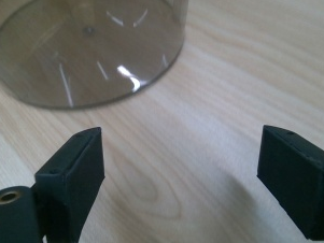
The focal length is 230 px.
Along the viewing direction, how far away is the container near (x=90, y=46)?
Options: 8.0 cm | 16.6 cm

16.6 cm

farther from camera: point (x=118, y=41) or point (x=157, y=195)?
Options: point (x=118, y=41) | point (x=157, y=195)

point (x=118, y=41)

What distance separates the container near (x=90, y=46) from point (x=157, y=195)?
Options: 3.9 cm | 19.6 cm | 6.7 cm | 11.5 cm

11.5 cm

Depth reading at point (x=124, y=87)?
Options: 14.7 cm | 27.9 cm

14.7 cm

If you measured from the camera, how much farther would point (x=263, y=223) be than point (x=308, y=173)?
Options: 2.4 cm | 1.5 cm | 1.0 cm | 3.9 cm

3.9 cm

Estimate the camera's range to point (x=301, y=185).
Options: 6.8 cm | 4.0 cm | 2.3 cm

6.8 cm

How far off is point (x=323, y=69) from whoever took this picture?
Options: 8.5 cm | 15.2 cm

15.2 cm

